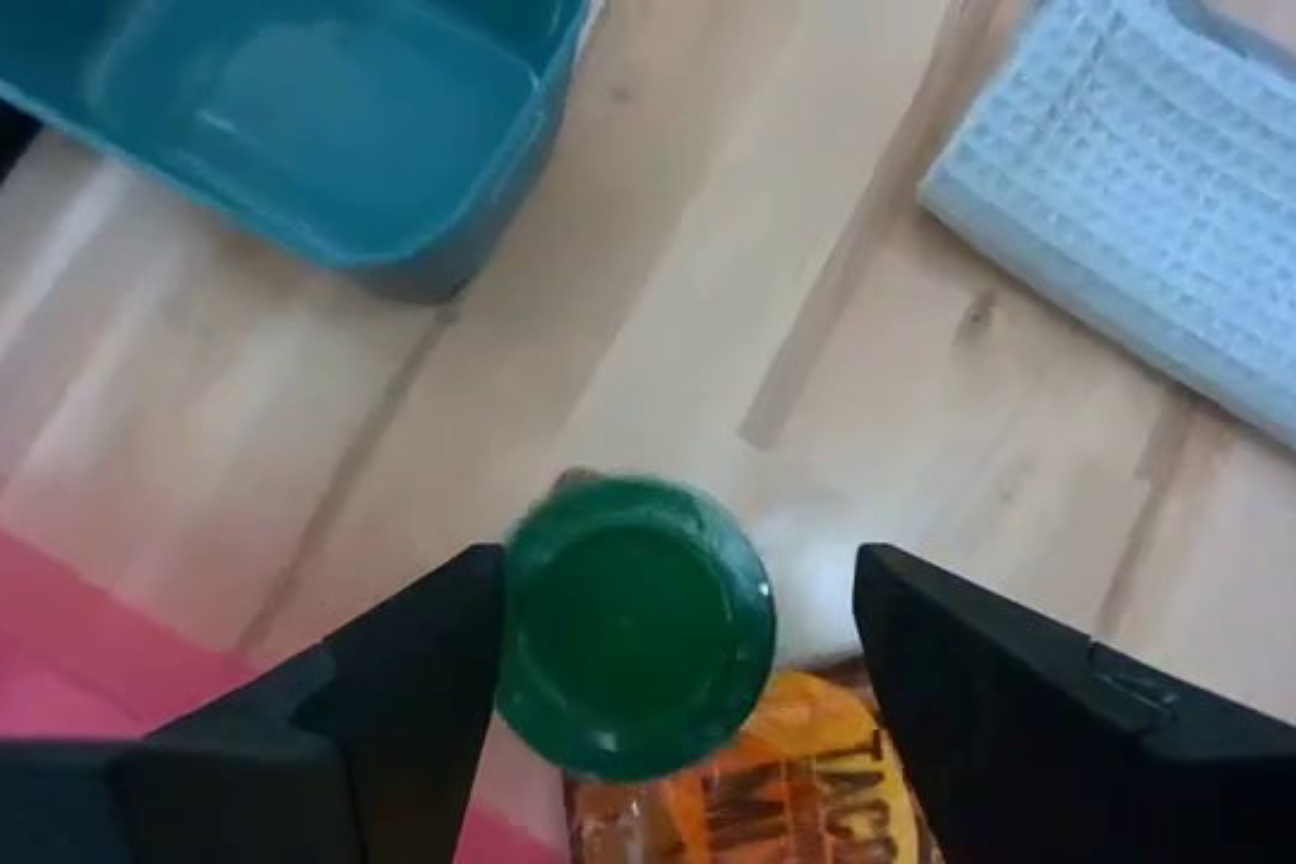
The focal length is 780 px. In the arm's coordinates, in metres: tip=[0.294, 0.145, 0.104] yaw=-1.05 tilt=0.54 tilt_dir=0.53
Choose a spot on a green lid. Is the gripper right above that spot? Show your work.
Green lid: pixel (634, 630)
Spot straight below the gripper: (683, 575)
Gap right in the image ≈ -0.007 m
Gap up in the image ≈ -0.008 m
Image right, in the arm's axes = (cos(yaw), sin(yaw)) = (cos(-1.05), sin(-1.05)) = (0.498, -0.867)
Image up, in the arm's axes = (-sin(yaw), cos(yaw)) = (0.867, 0.498)
Move = gap right × image right + gap up × image up = -0.007 × (0.498, -0.867) + (-0.008) × (0.867, 0.498) = (-0.010, 0.002) m
Goal = tip + move = (0.294, 0.145) + (-0.010, 0.002) = (0.284, 0.147) m
Distance to move = √((-0.010)² + 0.002²) = 0.010 m
Lined up (within 0.02 m)? 0.010 < 0.02, so yes
